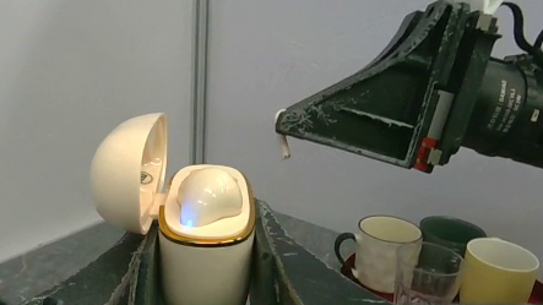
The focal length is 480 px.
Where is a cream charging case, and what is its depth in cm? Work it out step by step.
Pixel: (204, 213)
Endpoints: (123, 124), (244, 302)
Size in the image = √((244 - 123)² + (302 - 124)²) = 215 px
Physical size ≈ 5.1 cm
Depth = focal length · physical size / size in the image = 480 · 5.1 / 215 = 11.4 cm
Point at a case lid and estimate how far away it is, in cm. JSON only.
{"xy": [130, 158], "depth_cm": 10.4}
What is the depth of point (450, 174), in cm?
77.9
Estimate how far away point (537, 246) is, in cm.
72.4
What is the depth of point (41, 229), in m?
0.819
